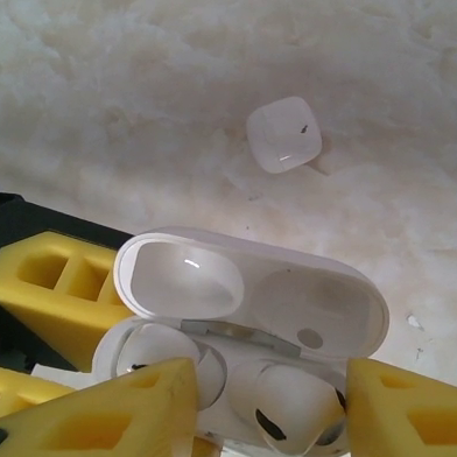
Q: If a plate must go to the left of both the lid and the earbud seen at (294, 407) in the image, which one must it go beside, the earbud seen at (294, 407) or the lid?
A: The lid
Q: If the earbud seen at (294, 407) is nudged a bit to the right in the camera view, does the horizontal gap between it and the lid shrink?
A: No
